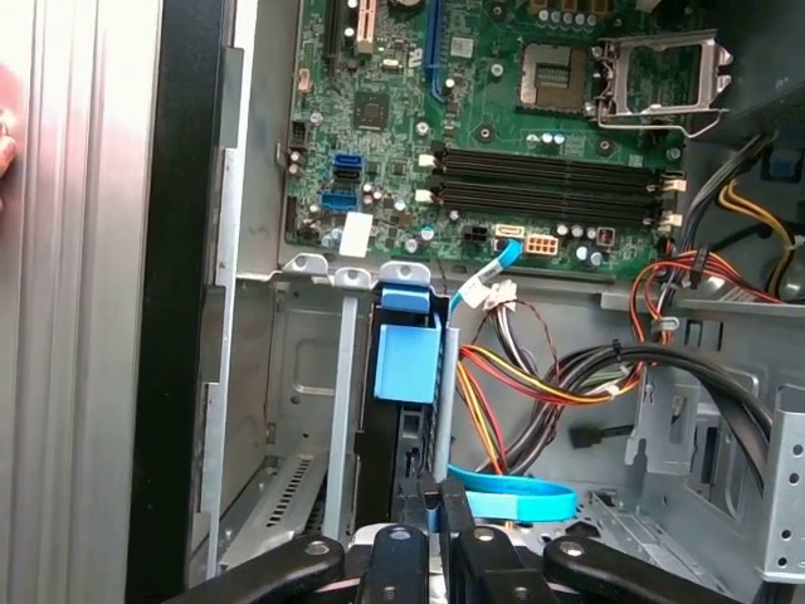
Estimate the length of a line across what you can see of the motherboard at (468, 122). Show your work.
Actual span ≈ 24.2 cm
Endpoints: (293, 106), (683, 143)
Span in the image = √((683 − 293)² + (143 − 106)²) = 392 px
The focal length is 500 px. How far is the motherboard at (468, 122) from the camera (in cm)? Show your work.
Distance from the camera = focal length × actual span ÷ span in the image = 500 × 24.2 ÷ 392 = 30.9 cm
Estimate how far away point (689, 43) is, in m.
0.288
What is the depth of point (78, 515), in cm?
33.6
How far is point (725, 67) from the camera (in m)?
0.281
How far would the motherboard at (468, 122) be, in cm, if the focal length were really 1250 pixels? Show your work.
Distance from the camera = focal length × actual span ÷ span in the image = 1250 × 24.2 ÷ 392 = 77.2 cm
